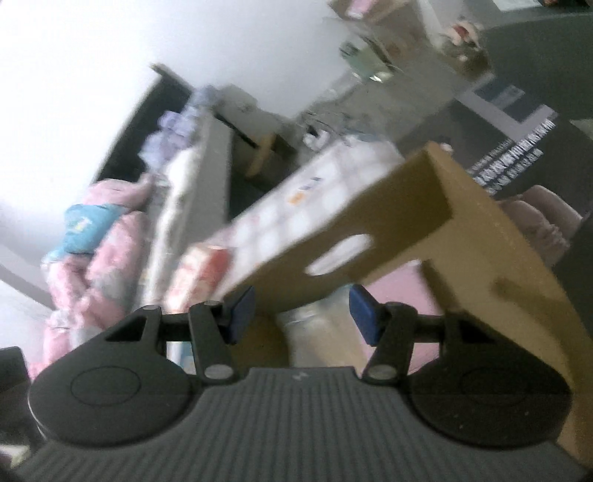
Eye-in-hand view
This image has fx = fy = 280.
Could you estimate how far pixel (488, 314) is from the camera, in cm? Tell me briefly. About 20.3 cm.
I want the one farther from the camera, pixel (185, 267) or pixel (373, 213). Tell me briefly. Pixel (185, 267), by depth.
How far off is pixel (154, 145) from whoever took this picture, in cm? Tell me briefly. Maybe 162.6 cm.
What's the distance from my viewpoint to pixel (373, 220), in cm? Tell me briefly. Roughly 26.4 cm from the viewpoint.
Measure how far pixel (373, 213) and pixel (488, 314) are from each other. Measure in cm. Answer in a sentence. That's roughly 14.9 cm.
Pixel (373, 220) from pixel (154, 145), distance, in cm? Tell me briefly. 182.0 cm or so.
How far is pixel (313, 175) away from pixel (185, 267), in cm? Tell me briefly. 34.6 cm or so.
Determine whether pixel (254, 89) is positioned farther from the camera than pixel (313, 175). Yes
